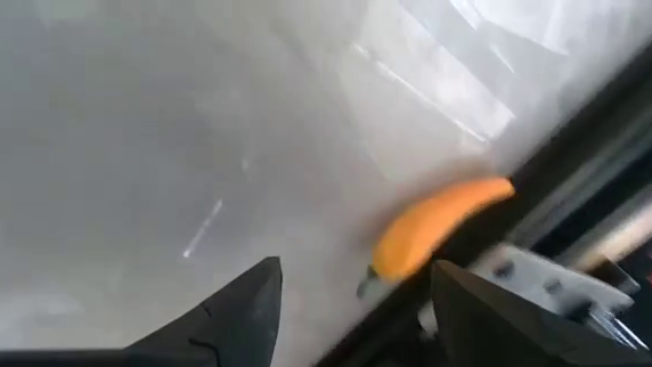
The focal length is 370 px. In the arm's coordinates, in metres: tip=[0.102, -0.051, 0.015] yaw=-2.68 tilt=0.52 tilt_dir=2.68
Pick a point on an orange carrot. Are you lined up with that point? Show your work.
Orange carrot: pixel (437, 226)
Where the gripper would land: (334, 218)
Error right in the picture ≈ 0.034 m
Error up in the picture ≈ -0.005 m
Picture right, in the arm's axes = (cos(yaw), sin(yaw)) = (cos(-2.68), sin(-2.68)) = (-0.895, -0.445)
Picture up, in the arm's axes = (-sin(yaw), cos(yaw)) = (0.445, -0.895)
Move = error right × picture right + error up × picture up = 0.034 × (-0.895, -0.445) + (-0.005) × (0.445, -0.895) = (-0.033, -0.011) m
Goal = tip + move = (0.102, -0.051) + (-0.033, -0.011) = (0.069, -0.062) m
Length of the move = √((-0.033)² + (-0.011)²) = 0.035 m
Lined up (within 0.02 m)? 0.035 ≥ 0.02, so no
